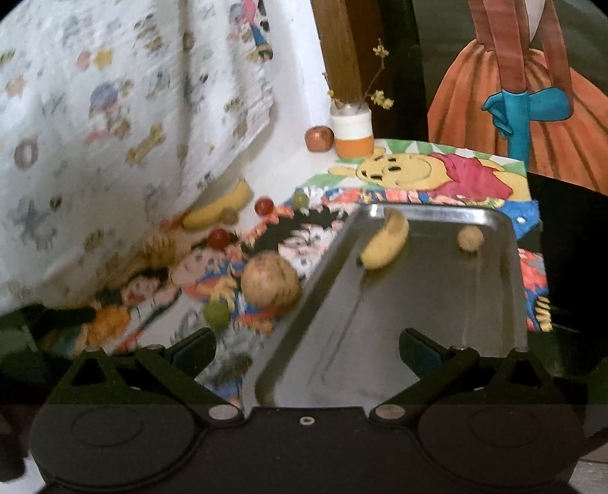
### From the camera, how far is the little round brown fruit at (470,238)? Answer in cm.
25.4 centimeters

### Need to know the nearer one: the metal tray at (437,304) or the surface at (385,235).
The metal tray at (437,304)

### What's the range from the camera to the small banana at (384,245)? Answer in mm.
272 millimeters

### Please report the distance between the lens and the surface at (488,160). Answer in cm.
43.4 centimeters

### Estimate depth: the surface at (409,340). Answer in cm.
11.4 centimeters

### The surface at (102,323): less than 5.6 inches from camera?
Nope

